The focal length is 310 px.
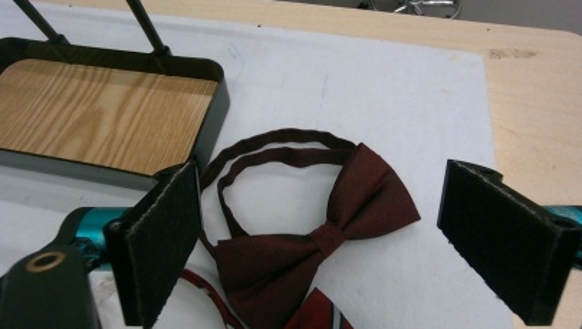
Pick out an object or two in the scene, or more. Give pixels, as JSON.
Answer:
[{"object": "maroon bow tie", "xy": [321, 234]}]

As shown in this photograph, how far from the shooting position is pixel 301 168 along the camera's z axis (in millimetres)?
212

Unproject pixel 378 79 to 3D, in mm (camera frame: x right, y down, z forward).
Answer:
(70, -68, 252)

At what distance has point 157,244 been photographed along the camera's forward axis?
7.2 centimetres

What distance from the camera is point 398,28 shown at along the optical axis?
0.313 meters

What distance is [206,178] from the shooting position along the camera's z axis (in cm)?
20.3

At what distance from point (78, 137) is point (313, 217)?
177mm

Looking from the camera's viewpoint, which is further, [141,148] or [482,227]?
[141,148]

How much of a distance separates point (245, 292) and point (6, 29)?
13.62 inches

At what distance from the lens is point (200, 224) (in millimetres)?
99

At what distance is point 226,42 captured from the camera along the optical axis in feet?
0.914

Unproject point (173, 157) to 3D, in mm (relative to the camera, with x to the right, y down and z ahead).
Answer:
(-80, -5, 211)

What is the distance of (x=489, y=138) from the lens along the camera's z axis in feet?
0.725

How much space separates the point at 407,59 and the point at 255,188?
16.8 cm

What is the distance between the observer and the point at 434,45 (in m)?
0.299

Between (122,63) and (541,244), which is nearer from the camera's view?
(541,244)

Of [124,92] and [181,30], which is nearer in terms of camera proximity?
[124,92]

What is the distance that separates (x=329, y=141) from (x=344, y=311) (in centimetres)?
10.4
